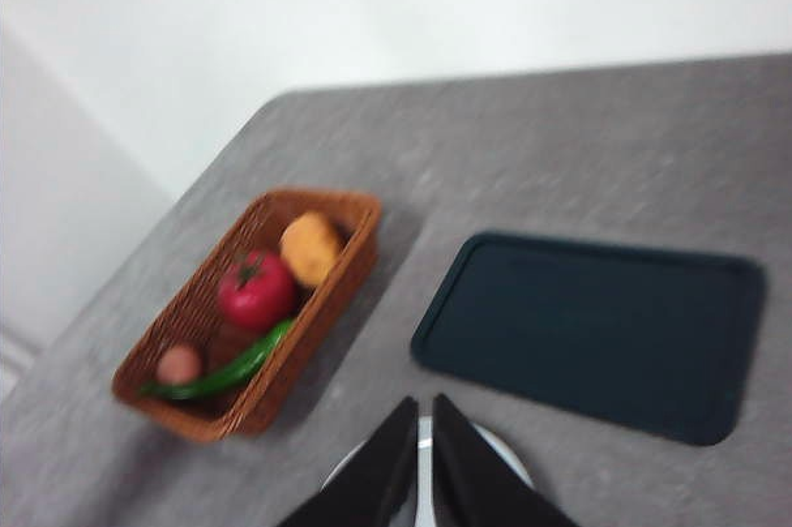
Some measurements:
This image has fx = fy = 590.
Can you see if the black tray near (634, 337) is left of the fingertips? Answer: nope
How far forward along the gripper's axis does the black tray near (634, 337) sit relative to the gripper's fingertips in millimeters? Leave out the unit. Answer: 310
